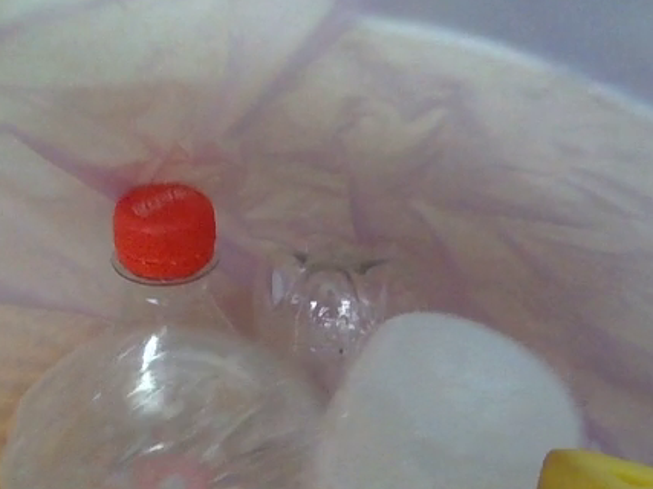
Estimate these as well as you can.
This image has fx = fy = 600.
<question>What's the range from the camera to the point at [68, 262]? A rough figure will do. Say it as you would aloud.</question>
<answer>One hundred sixty-nine millimetres.</answer>
<question>Please verify whether the lens is less than 300 millimetres from the point at [626, 223]. (yes/no)</question>
<answer>Yes.</answer>
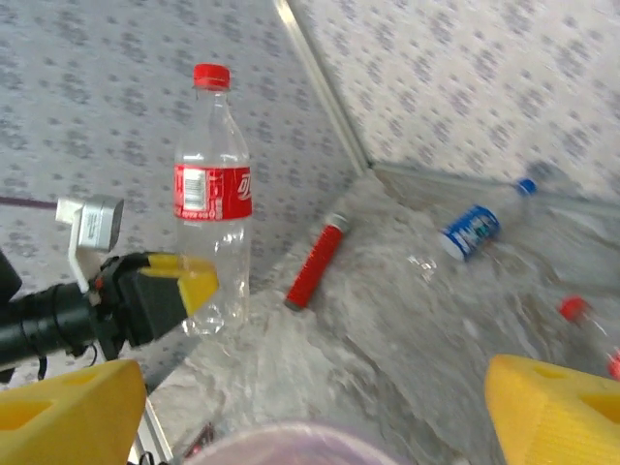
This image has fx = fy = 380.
<question>What's the range from the camera to the point at [569, 277]? A rough figure will do. Say it as you would aloud.</question>
<answer>Five hundred seventeen millimetres.</answer>
<question>Please verify whether the lens is less than 800 millimetres from the point at [524, 356]. (yes/no)</question>
<answer>Yes.</answer>
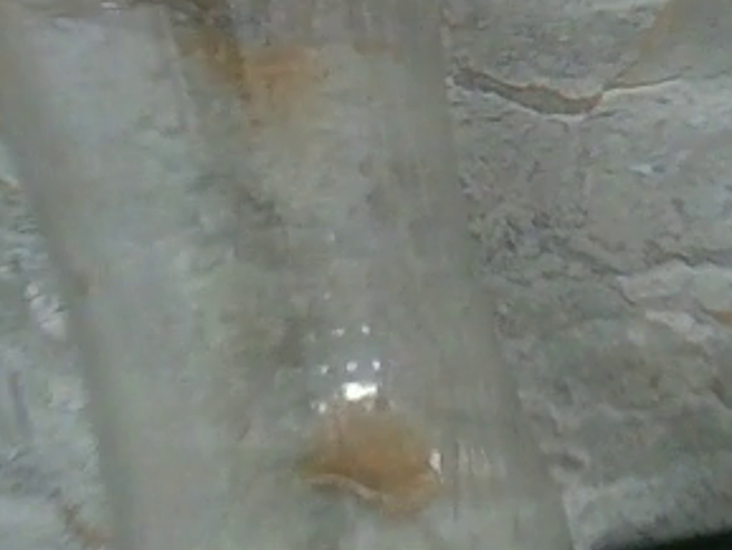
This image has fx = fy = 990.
<question>What's the range from the camera to the point at [208, 338]? A rough figure will do. Say it as you would aloud.</question>
<answer>One hundred seventy-two millimetres.</answer>
<question>Please verify whether the lens is less than 270 millimetres from the point at [550, 328]. (yes/no)</question>
<answer>Yes.</answer>
